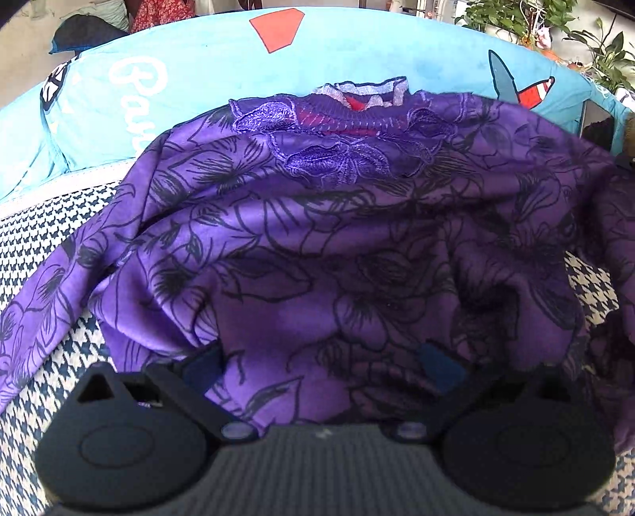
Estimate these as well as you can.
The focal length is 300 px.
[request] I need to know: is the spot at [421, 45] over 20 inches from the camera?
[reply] No
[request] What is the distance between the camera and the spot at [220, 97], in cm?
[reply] The camera is separated from the spot at [220, 97] by 27.9 centimetres.
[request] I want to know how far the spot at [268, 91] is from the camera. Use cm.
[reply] The z-distance from the camera to the spot at [268, 91] is 28.1 centimetres.
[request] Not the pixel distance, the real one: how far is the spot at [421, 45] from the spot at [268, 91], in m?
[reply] The 3D distance between the spot at [421, 45] and the spot at [268, 91] comes to 0.188 metres.
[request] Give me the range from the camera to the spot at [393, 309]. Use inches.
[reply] In this image, the depth of the spot at [393, 309] is roughly 6.2 inches.
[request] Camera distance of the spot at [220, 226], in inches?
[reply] Along the camera's viewing axis, the spot at [220, 226] is 6.7 inches out.
